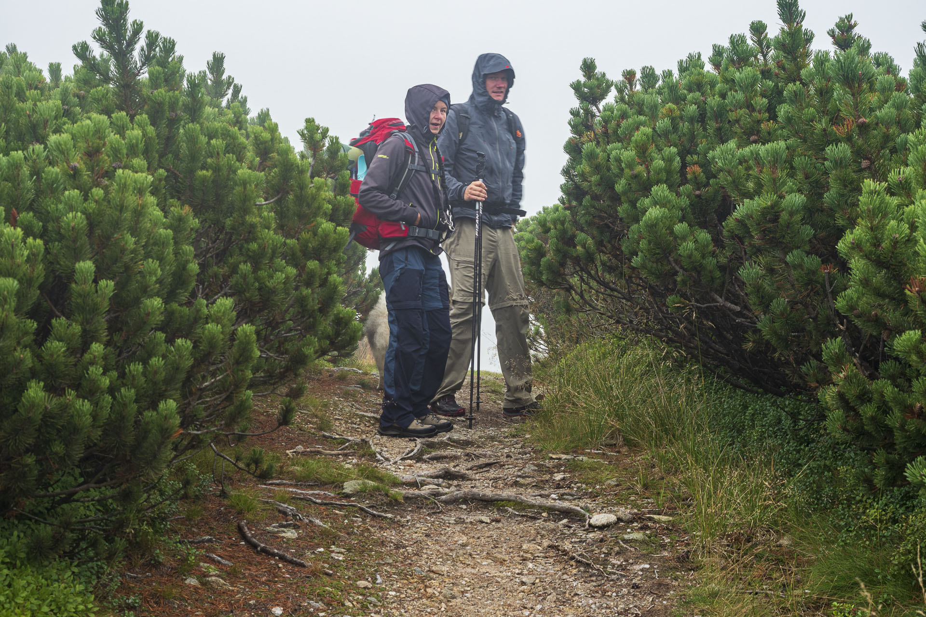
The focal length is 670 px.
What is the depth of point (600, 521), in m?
3.959
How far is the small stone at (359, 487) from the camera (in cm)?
440.2
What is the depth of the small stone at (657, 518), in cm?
393.9
